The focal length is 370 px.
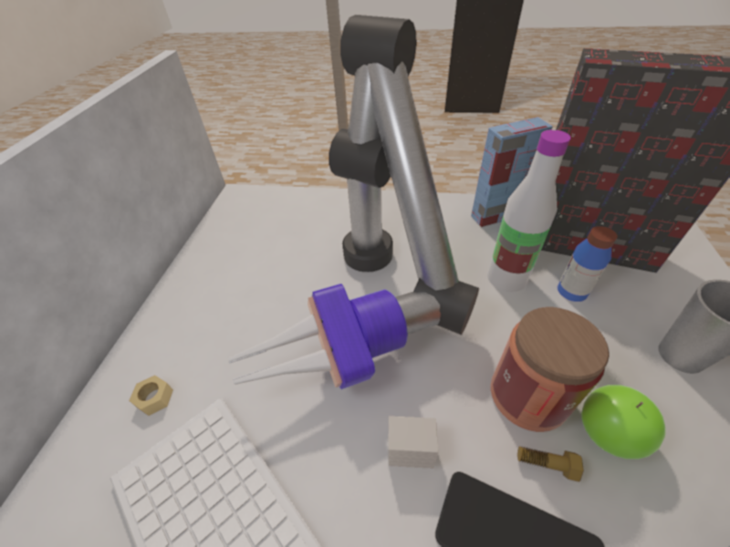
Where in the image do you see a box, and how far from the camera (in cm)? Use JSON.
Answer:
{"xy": [505, 167], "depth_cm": 58.2}

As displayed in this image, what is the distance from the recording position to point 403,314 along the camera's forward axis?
419 mm

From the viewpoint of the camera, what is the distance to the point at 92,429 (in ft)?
1.446

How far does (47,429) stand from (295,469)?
12.24 inches

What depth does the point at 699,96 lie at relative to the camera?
40.5cm

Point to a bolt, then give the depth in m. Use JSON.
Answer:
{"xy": [554, 461], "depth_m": 0.377}

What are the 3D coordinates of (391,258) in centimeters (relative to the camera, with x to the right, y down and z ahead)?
(4.2, -2.5, 60.4)

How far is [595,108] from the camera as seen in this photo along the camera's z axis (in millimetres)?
447

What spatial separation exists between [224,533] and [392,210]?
54.8 cm

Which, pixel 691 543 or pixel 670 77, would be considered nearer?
pixel 691 543

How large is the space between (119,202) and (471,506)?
23.09 inches

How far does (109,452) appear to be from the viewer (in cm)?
42.2

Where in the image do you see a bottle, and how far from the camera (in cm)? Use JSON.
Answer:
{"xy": [528, 216], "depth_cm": 45.9}

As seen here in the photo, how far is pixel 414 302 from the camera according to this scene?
1.436ft

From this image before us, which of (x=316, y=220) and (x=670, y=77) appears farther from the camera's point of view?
(x=316, y=220)

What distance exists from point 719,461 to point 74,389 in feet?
2.473

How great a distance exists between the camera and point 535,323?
370mm

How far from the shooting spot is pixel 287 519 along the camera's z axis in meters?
0.355

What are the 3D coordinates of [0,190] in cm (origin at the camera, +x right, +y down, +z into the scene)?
(-37.2, -8.4, 37.7)

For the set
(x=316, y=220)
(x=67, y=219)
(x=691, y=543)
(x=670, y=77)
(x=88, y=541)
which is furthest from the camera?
(x=316, y=220)
